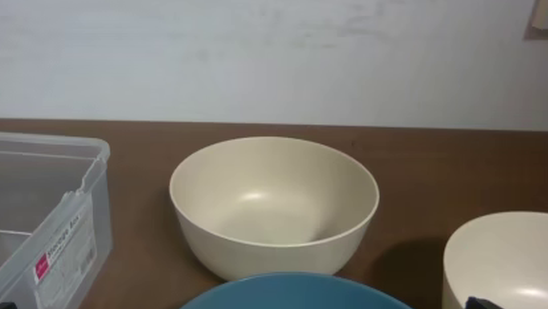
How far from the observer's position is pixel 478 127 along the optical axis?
655 mm

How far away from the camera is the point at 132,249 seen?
1.217 ft

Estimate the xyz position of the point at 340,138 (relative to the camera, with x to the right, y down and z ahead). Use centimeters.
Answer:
(8.9, -2.1, 60.6)

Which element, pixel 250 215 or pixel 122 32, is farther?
pixel 122 32

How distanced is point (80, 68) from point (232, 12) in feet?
0.759

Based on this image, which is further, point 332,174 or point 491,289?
point 332,174

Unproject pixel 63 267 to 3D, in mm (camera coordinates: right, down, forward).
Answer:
(-137, 73, 265)

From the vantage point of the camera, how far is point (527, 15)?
58.6 cm

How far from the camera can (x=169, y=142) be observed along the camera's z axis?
22.38 inches

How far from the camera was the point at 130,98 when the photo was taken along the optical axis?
61.6 cm

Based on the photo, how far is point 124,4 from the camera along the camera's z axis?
1.827 ft

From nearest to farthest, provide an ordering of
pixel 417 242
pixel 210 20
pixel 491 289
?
pixel 491 289 < pixel 417 242 < pixel 210 20

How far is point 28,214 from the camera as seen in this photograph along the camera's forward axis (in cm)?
36.2

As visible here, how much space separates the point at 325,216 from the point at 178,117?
31.1 cm

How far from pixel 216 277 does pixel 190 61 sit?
1.132 ft

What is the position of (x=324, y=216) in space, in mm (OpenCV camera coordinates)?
(47, 60, 416)

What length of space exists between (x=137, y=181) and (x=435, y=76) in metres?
0.425

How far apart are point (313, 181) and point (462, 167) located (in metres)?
0.222

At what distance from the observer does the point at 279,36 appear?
0.585 m

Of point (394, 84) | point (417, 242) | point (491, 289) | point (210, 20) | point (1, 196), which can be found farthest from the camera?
point (394, 84)

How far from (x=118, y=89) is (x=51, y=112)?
4.54 inches

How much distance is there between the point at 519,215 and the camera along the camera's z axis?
0.331 meters
